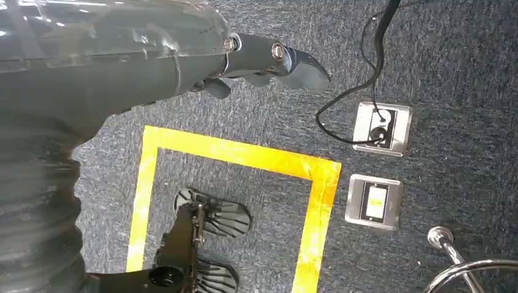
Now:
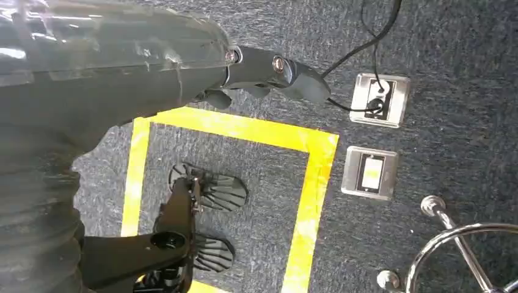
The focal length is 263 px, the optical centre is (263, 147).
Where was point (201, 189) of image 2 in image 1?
[206, 215]
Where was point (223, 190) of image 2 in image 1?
[227, 216]
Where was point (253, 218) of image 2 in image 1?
[257, 245]
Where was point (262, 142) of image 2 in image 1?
[266, 169]
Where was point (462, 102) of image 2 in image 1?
[466, 131]
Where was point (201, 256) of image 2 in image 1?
[205, 283]
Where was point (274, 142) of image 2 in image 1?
[277, 169]
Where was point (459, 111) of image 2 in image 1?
[464, 140]
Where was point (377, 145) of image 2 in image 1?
[380, 174]
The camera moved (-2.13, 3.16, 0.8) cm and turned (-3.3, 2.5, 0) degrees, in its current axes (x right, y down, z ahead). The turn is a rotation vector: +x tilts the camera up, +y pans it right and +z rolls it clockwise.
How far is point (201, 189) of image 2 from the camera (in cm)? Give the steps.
Match in image 1: (206, 215)
Lens distortion: small
Corrected for the turn = (206, 215) rotated by (3.3, -2.5, 0) degrees = (195, 200)
Disparity in y = 200 - 189 = 11 px
Pixels from centre = 200 - 147 = 53 px
Depth = (focal length · move down - pixels from centre · move ahead) / disparity = (263 · 3.16 - 53 · 0.8) / 11 = (831.08 - 42.4) / 11 = 788.68 / 11 = 71.7 cm
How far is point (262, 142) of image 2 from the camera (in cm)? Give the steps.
Match in image 1: (266, 169)
Lens distortion: small
Corrected for the turn = (266, 169) rotated by (3.3, -2.5, 0) degrees = (255, 154)
Disparity in y = 154 - 142 = 12 px
Pixels from centre = 154 - 147 = 7 px
Depth = (focal length · move down - pixels from centre · move ahead) / disparity = (263 · 3.16 - 7 · 0.8) / 12 = (831.08 - 5.6) / 12 = 825.48 / 12 = 68.8 cm
